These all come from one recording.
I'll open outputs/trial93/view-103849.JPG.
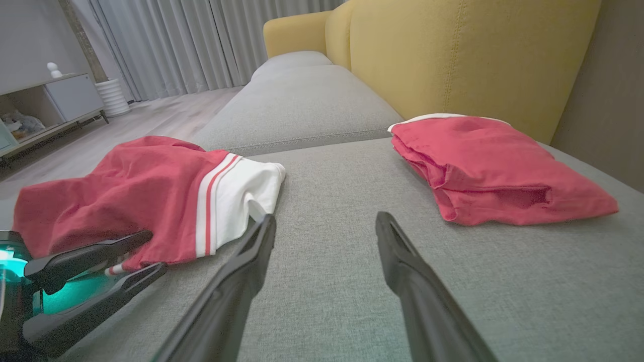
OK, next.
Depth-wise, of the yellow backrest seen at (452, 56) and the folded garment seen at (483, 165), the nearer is the folded garment.
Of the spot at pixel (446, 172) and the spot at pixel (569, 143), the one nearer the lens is the spot at pixel (446, 172).
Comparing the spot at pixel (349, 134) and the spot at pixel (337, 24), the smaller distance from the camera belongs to the spot at pixel (349, 134).
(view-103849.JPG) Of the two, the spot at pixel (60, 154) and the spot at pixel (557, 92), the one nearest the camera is the spot at pixel (557, 92).
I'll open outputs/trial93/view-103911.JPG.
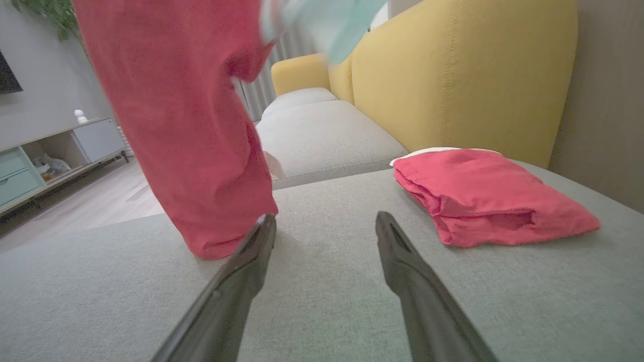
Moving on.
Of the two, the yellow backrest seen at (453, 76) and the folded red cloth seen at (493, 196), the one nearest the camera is the folded red cloth.
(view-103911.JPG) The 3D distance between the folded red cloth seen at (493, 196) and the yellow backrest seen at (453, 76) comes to 0.353 metres.
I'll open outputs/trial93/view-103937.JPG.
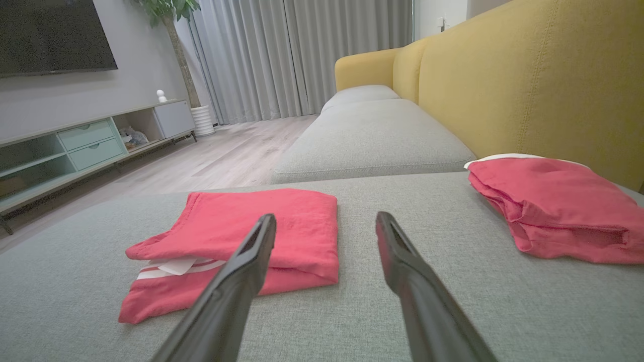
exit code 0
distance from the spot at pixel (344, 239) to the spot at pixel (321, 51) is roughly 3.572 metres
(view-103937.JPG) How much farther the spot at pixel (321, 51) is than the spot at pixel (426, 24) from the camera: 0.918 metres.
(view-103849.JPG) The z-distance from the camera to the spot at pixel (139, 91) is 3.211 metres.
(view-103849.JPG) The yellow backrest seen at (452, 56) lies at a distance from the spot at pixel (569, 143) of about 0.338 metres.
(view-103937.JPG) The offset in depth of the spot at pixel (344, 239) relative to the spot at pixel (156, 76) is -2.469 metres.
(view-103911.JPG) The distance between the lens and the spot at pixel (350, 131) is 0.751 metres.
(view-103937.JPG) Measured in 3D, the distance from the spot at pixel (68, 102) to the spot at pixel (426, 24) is 3.176 metres.
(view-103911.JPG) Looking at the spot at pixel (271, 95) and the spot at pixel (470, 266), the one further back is the spot at pixel (271, 95).
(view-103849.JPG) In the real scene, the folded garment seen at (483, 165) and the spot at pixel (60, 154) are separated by 2.675 metres, point to point.
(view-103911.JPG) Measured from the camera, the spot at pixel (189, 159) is 0.215 metres away.
